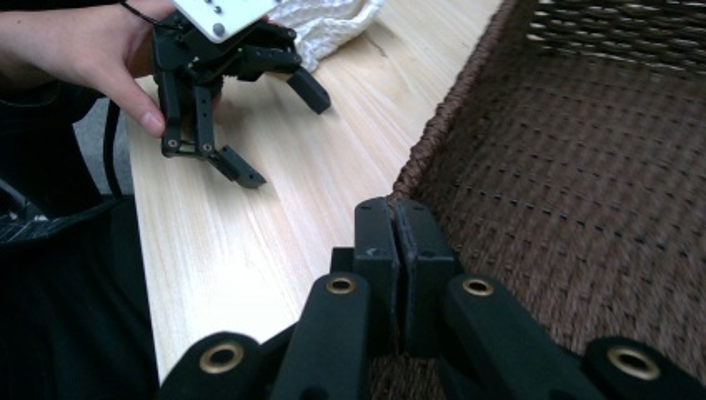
For pixel (348, 200) and the cloth at (323, 25), which is farther from the camera?
Answer:
the cloth at (323, 25)
Please report the distance between the lens and pixel (565, 82). In cm, please.
Answer:
about 27.6 centimeters
Guess how far pixel (155, 54) is from the lens. In cm, please.
Answer:
about 24.1 centimeters
Say whether pixel (407, 139) is located less than 50 centimeters from the camera that shot this.
Answer:
yes
What is the depth value of pixel (182, 234) (cm)?
Answer:
about 26.6 centimeters
Estimate how far pixel (182, 234) lies from the cloth at (323, 25) in the physical scene. In cm, please.
Answer:
about 22.9 centimeters
Compute the depth of pixel (616, 170) in camera coordinates. In cm, please.
Answer:
about 23.0 centimeters
